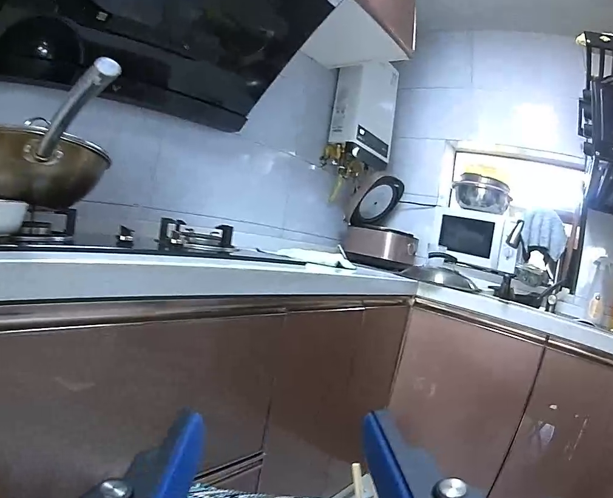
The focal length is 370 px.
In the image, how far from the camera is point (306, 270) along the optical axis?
27.99 inches

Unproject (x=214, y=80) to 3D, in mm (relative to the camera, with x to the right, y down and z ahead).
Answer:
(-251, -495, 978)

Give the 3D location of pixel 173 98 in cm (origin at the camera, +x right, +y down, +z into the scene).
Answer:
(-36.3, -44.3, 95.7)

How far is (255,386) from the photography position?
0.643 m

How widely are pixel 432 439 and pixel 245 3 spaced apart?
1.377m

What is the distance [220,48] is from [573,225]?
4.652 feet

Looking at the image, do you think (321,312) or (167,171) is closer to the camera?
(321,312)

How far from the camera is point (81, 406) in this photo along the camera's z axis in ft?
1.264

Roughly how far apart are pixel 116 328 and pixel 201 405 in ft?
0.702

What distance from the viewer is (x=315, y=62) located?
148.6 cm

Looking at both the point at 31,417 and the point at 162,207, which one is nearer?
the point at 31,417

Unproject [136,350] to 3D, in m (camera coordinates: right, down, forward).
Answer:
(-0.227, 0.129, 0.448)

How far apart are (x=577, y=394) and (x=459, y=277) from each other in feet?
1.799

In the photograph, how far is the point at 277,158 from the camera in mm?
1397

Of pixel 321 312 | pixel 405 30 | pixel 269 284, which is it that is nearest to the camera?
pixel 269 284

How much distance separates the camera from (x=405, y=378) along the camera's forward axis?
1127 millimetres

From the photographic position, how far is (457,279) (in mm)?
1169

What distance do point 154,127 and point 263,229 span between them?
0.564 metres

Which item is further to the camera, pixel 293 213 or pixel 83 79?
pixel 293 213

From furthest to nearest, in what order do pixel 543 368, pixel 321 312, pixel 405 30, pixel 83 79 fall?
pixel 405 30 > pixel 543 368 > pixel 321 312 > pixel 83 79

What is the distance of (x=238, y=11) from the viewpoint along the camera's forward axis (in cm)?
81.1

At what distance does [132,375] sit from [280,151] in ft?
3.642

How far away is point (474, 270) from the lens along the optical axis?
1527 mm
